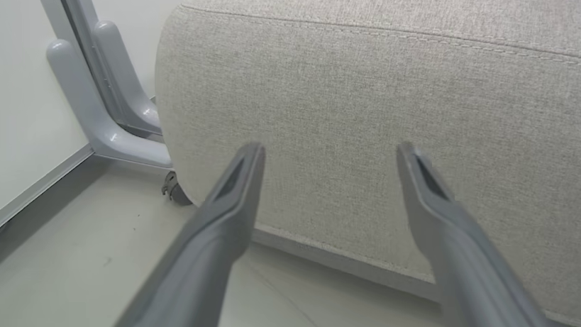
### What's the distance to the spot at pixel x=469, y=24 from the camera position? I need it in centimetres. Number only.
20.2

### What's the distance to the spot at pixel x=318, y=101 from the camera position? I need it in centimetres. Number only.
25.0

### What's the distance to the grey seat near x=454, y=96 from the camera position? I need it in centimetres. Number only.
20.6

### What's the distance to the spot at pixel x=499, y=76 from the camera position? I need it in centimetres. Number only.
19.2

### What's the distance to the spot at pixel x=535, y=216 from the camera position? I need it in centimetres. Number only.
21.7

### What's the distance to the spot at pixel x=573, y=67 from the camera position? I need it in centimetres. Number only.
17.6

